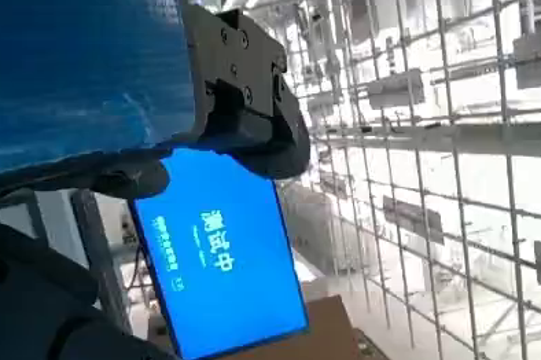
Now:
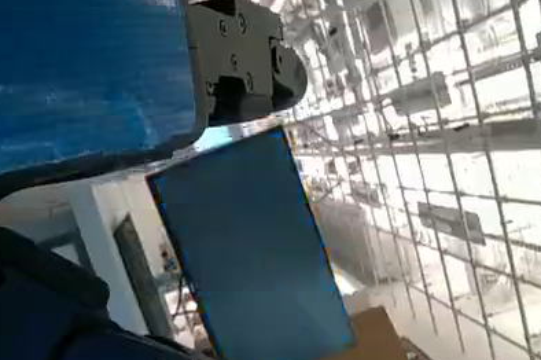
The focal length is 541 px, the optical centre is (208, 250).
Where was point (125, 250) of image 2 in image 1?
[81, 218]
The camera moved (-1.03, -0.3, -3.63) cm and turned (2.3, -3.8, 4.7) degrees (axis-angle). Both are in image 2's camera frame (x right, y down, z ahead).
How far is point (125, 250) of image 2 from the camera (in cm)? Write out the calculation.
In image 1: (81, 218)
Lens distortion: small
Without the rotation = (81, 218) rotated by (-2.3, 3.8, -4.7) degrees = (117, 249)
Parallax in x = 117 - 125 = -8 px, too small to triangulate
Depth by eye ≈ 118.2 cm
